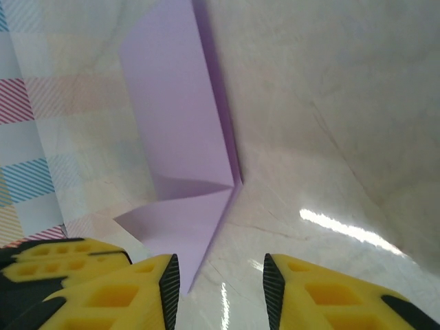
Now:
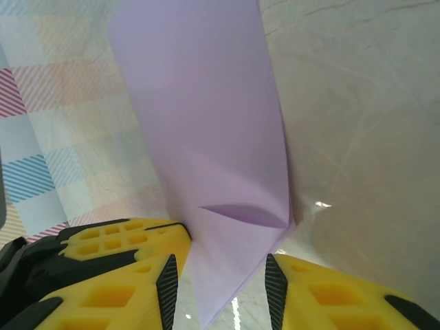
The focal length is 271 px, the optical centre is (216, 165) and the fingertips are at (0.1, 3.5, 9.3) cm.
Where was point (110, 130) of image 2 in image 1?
[115, 137]
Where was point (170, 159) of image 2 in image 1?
[160, 154]
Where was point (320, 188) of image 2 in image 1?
[254, 154]
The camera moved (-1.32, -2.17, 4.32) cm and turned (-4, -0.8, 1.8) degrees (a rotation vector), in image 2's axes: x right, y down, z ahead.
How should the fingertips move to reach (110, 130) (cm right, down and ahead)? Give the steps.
Same point in image 1: (115, 137)
Lens distortion: small
With the camera's turn undone = (115, 137) rotated by (4, 0.8, -1.8) degrees = (117, 121)
Parallax in y = 121 − 130 = -9 px, too small to triangulate
Estimated depth ≈ 20.4 cm
Right of the camera = (x − centre x) × depth / focal length = (110 − 216) × 20.4 / 271 = -8.0 cm
Down from the camera = (y − centre y) × depth / focal length = (130 − 165) × 20.4 / 271 = -2.6 cm
Offset = (right, down, depth) − fingertips = (-8.0, -2.6, 20.4) − (0.1, 3.5, 9.3) = (-8.1, -6.1, 11.1) cm
If I closed now, would that point be between the fingertips? no
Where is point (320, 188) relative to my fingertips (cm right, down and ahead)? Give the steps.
Same point in image 1: (254, 154)
Lens distortion: small
With the camera's turn undone = (254, 154) rotated by (4, 0.8, -1.8) degrees = (257, 134)
Parallax in x = 257 − 320 = -63 px
Pixels from centre = 257 − 216 = 41 px
Depth = (focal length × move right − pixels from centre × move ahead) / parallax = (271 × (-1.32) − 41 × 4.32) / (-63) = (-357.72 − 177.12) / (-63) = -534.84 / (-63) = 8.5 cm
Right of the camera = (x − centre x) × depth / focal length = (320 − 216) × 8.5 / 271 = 3.3 cm
Down from the camera = (y − centre y) × depth / focal length = (188 − 165) × 8.5 / 271 = 0.7 cm
Offset = (right, down, depth) − fingertips = (3.3, 0.7, 8.5) − (0.1, 3.5, 9.3) = (3.2, -2.8, -0.8) cm
If I closed now, would that point be between the fingertips? no
